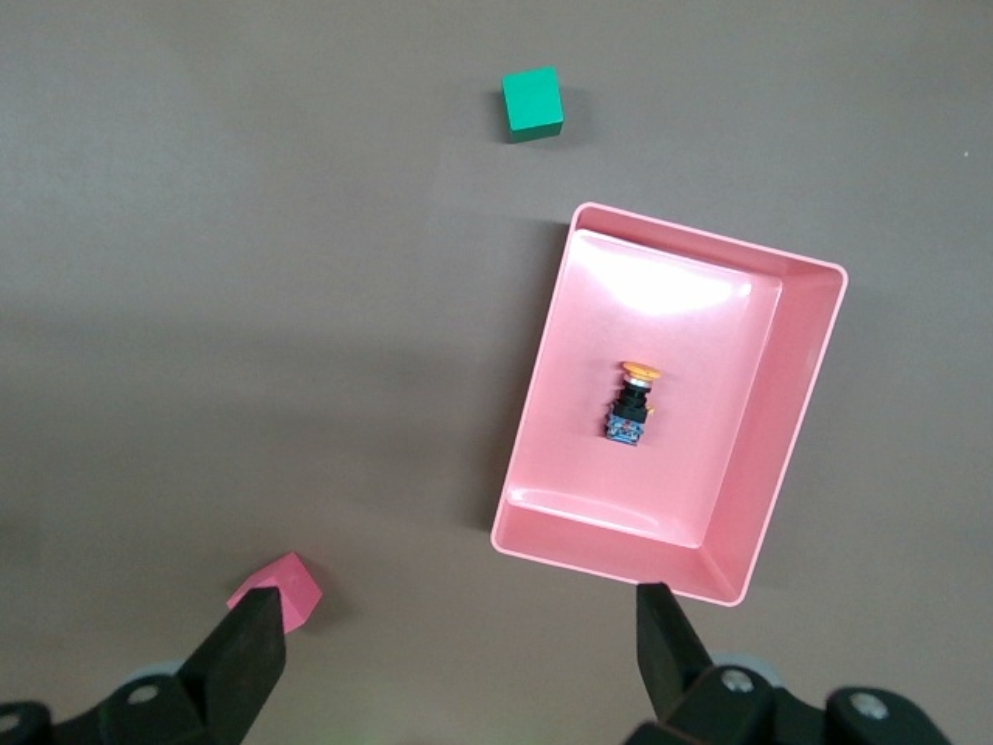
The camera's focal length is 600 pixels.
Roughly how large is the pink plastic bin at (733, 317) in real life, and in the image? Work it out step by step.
Physical size ≈ 32.3 cm
Edges: (624, 580), (714, 234)
Size in pixels = √((714 − 624)² + (580 − 234)²) = 358 px
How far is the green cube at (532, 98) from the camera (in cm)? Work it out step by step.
Physical size ≈ 5.9 cm
Edges: (527, 70), (539, 137)
Size in pixels = √((539 − 527)² + (137 − 70)²) = 68 px
Distance from the camera = focal length × physical size ÷ size in pixels = 600 × 5.9 ÷ 68 = 52.1 cm
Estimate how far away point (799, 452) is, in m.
0.63
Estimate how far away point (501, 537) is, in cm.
56.1
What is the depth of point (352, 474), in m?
0.64
